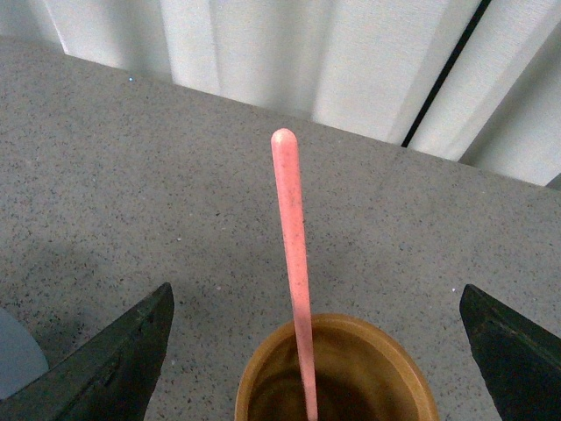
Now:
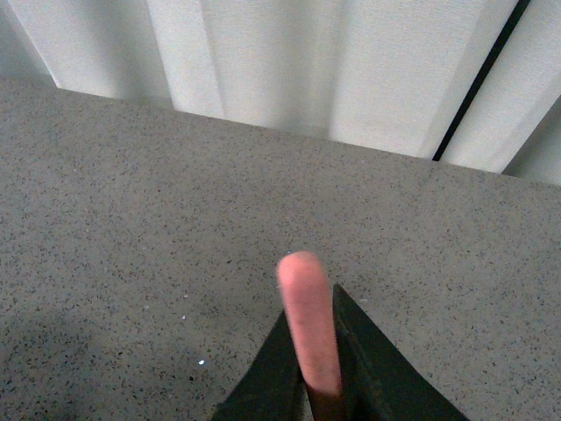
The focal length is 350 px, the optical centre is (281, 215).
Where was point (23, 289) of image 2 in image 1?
[37, 224]
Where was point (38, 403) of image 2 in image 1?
[52, 312]
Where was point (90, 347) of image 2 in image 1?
[96, 273]
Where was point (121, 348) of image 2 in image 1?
[122, 276]
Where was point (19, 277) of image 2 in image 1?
[33, 214]
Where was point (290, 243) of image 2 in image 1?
[271, 203]
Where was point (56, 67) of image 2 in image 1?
[67, 34]
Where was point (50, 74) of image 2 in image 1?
[59, 40]
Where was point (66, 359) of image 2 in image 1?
[75, 281]
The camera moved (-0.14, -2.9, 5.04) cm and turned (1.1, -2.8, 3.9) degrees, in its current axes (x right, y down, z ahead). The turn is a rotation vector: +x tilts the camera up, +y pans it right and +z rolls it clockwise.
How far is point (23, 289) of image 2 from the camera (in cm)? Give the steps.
In image 1: (37, 224)
Lens distortion: small
With the camera's turn undone = (37, 224) rotated by (-1.1, 2.8, -3.9) degrees = (63, 246)
Parallax in y = 246 - 289 = -43 px
Pixels from centre = 246 - 215 = 31 px
Depth = (focal length * move down - pixels from centre * move ahead) / parallax = (350 * (-2.9) - 31 * 5.04) / (-43) = (-1015 - 156.24) / (-43) = -1171.24 / (-43) = 27.2 cm
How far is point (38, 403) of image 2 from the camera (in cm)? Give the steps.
In image 1: (52, 312)
Lens distortion: small
With the camera's turn undone = (52, 312) rotated by (-1.1, 2.8, -3.9) degrees = (82, 331)
Parallax in y = 331 - 403 = -72 px
Pixels from centre = 331 - 215 = 116 px
Depth = (focal length * move down - pixels from centre * move ahead) / parallax = (350 * (-2.9) - 116 * 5.04) / (-72) = (-1015 - 584.64) / (-72) = -1599.64 / (-72) = 22.2 cm
